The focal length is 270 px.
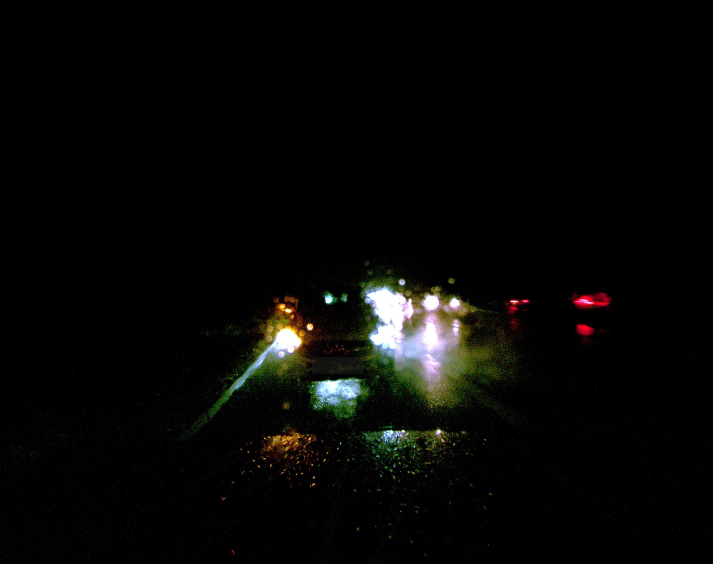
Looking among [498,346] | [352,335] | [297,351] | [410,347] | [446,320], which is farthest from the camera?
[446,320]

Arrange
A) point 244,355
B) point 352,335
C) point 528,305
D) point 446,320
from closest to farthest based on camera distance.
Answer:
point 352,335 → point 244,355 → point 446,320 → point 528,305

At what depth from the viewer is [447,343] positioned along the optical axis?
5.37m

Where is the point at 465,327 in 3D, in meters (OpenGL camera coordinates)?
(4.65, -1.94, -11.56)

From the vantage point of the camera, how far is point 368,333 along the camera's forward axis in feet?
13.7

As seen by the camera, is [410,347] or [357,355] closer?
[357,355]

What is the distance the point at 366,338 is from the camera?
4.03 m

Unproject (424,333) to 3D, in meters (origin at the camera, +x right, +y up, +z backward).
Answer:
(1.64, -1.26, -6.57)

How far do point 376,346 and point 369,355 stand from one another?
215mm

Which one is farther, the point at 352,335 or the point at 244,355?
the point at 244,355

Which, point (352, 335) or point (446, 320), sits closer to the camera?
point (352, 335)

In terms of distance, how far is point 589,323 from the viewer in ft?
40.4

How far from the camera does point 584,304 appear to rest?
1746 cm

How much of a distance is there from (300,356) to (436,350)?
3.68m

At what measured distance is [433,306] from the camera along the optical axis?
16125mm

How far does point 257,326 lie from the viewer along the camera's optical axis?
12025mm

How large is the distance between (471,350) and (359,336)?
442cm

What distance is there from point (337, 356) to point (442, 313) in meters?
13.5

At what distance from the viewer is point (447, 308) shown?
16.1m

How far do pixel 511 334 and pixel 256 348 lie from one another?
18.9 ft

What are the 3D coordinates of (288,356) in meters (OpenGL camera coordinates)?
(-1.00, -1.10, -3.94)

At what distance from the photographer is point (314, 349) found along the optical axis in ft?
12.2

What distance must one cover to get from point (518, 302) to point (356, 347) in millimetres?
28322
